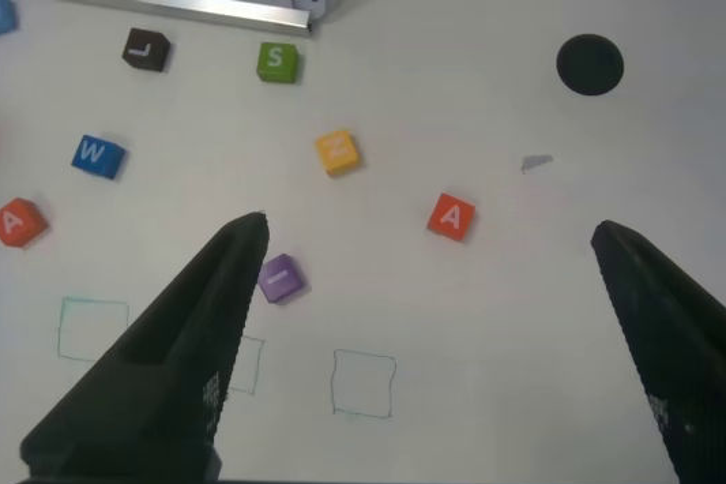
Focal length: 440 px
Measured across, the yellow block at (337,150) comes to 1.2 inches.
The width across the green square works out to 1.3 inches.
